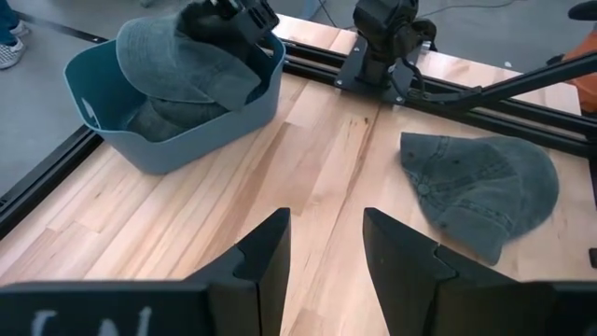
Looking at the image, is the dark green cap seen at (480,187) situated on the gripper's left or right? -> right
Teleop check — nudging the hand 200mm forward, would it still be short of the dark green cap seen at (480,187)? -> yes
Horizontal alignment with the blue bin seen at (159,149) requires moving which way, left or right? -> left
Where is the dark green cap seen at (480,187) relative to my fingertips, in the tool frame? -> right: 223mm; down: 98mm; forward: 264mm
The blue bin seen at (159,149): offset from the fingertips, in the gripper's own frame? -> left: 194mm; down: 51mm; forward: 275mm
